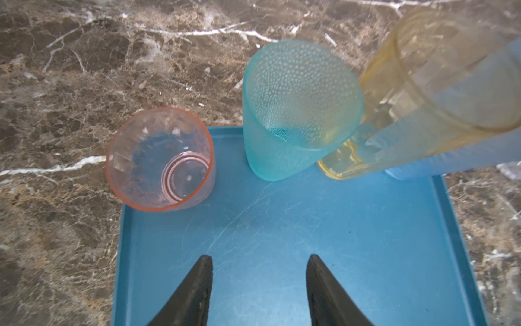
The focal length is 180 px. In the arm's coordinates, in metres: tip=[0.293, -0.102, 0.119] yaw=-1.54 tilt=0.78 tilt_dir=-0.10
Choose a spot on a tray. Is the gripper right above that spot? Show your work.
Tray: pixel (377, 224)
Where the gripper would land: (244, 245)
Error right in the image ≈ 0.159 m
Error up in the image ≈ 0.019 m
Image right, in the arm's axes = (cos(yaw), sin(yaw)) = (cos(-1.54), sin(-1.54)) = (0.031, -1.000)
Image up, in the arm's axes = (-sin(yaw), cos(yaw)) = (1.000, 0.031)
Move = error right · image right + error up · image up = 0.159 · (0.031, -1.000) + 0.019 · (1.000, 0.031) = (0.024, -0.158) m
New position = tip + move = (0.293, -0.102) + (0.024, -0.158) = (0.317, -0.260) m
Length of the move = √(0.024² + (-0.158)²) = 0.160 m
Lined up (within 0.02 m)? 0.160 ≥ 0.02, so no
